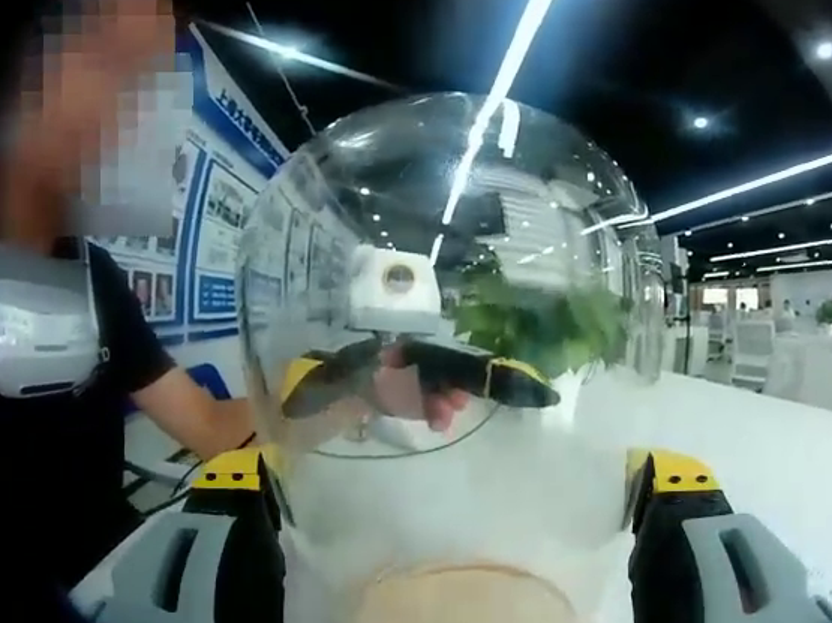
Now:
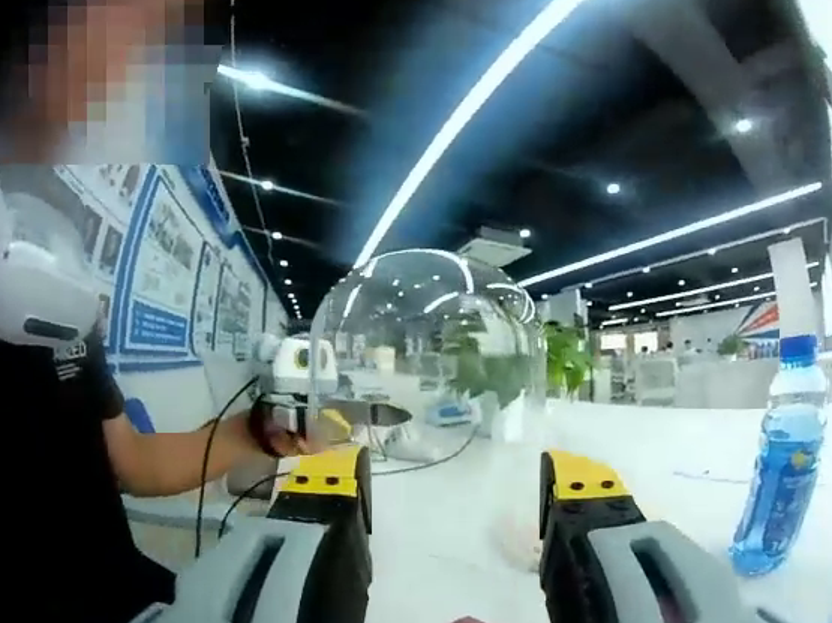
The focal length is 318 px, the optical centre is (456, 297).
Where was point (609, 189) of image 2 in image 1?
[696, 123]
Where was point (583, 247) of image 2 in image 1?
[678, 189]
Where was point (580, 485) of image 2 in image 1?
on the gripper
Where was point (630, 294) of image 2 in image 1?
[730, 245]
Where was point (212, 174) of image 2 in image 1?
[273, 144]
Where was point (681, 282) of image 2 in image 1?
[780, 234]
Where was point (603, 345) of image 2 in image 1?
[704, 298]
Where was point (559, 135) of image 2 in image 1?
[633, 64]
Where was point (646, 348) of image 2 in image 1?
[745, 304]
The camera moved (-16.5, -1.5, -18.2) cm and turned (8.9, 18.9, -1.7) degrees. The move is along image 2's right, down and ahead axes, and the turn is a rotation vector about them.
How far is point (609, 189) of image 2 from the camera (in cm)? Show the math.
Same point in image 1: (696, 123)
Lens distortion: too large to triangulate
Depth ≈ 299.1 cm
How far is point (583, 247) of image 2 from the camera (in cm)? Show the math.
Same point in image 1: (678, 189)
Lens distortion: too large to triangulate
Depth ≈ 418.6 cm
